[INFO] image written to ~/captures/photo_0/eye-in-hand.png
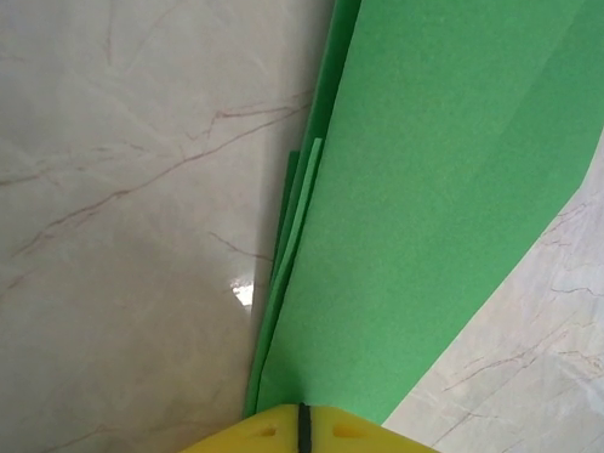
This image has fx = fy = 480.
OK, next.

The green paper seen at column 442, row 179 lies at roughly 9.9 cm from the camera.
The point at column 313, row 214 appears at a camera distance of 8.0 cm.
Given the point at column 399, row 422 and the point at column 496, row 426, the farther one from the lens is the point at column 496, row 426.
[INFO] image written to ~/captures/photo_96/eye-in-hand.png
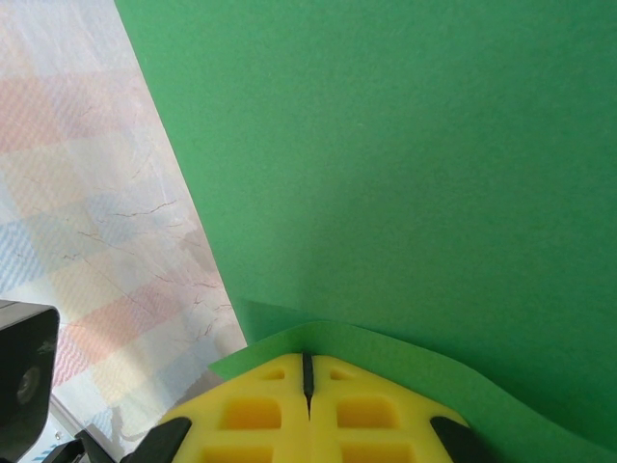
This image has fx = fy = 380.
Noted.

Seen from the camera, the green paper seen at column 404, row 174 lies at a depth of 6.0 cm.
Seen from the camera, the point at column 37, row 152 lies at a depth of 16.3 cm.
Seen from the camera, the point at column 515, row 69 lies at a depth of 4.5 cm.
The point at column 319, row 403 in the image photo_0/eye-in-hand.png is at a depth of 9.4 cm.
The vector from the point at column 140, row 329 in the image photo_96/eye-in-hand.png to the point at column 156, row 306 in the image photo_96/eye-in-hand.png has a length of 3.0 cm.
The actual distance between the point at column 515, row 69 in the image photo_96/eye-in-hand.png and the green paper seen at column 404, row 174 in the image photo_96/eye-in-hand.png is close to 2.0 cm.
